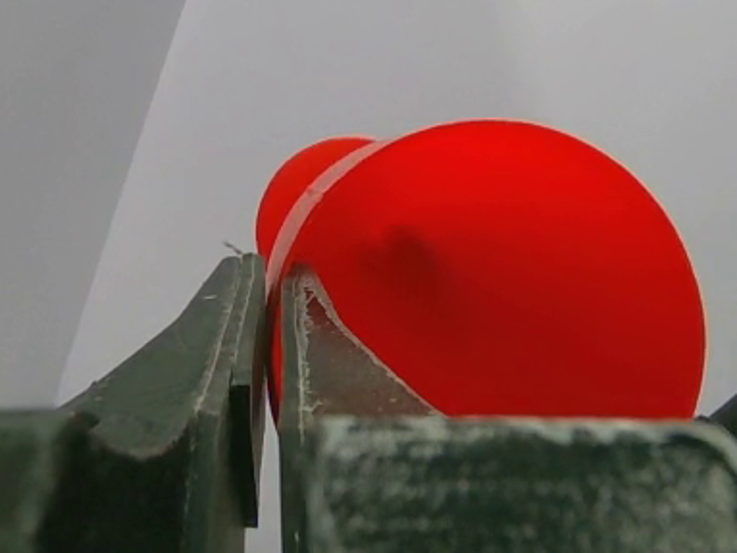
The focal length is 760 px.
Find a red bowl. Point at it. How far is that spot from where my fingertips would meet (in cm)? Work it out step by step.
Where the fingertips would meet: at (283, 268), depth: about 15.0 cm
Red bowl: at (510, 276), depth: about 15.6 cm
Ahead = object depth - fingertip depth = 15.6 - 15.0 = 0.6 cm
Right of the fingertips: about 4.7 cm
Down from the fingertips: about 0.2 cm
Total distance = sqrt(ahead^2 + right^2 + down^2) = sqrt(0.6^2 + 4.7^2 + 0.2^2) = 4.7 cm
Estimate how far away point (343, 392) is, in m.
0.08
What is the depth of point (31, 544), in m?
0.03
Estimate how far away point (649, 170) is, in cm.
72.9
